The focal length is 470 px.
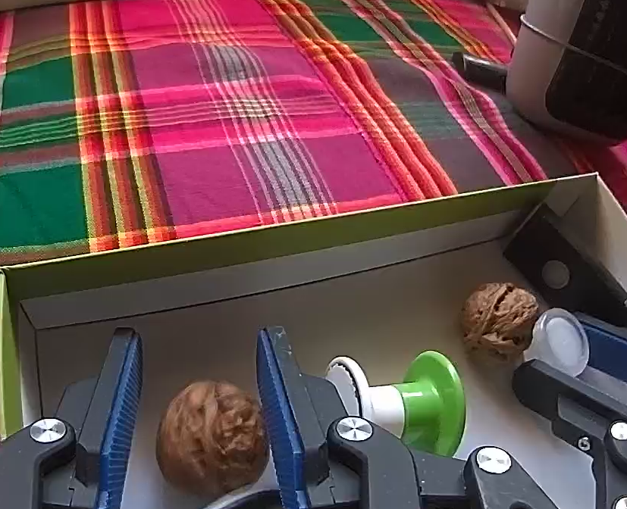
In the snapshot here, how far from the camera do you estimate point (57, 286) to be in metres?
0.108

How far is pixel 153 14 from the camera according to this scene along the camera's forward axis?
0.235 metres

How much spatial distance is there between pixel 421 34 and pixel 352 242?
0.751 feet

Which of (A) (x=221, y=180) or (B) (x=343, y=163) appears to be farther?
(B) (x=343, y=163)

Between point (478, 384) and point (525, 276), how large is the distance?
5.5 cm

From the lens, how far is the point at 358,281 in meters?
0.162

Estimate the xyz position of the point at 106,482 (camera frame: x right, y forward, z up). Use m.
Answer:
(-0.031, 0.063, -0.038)

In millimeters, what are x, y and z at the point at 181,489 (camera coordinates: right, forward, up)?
(-29, 101, -59)

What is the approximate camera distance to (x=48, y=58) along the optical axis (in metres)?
0.193

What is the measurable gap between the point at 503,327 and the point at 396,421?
52mm

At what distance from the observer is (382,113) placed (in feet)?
0.748

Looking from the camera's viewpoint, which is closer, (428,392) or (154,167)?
(428,392)

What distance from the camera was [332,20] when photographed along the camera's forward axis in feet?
0.918

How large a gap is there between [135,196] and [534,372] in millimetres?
156

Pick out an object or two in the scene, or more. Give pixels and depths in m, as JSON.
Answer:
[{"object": "smooth walnut", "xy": [211, 436], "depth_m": 0.100}]

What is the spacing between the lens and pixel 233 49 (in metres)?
0.226

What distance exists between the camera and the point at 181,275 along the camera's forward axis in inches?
4.87

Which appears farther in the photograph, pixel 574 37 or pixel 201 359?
pixel 574 37
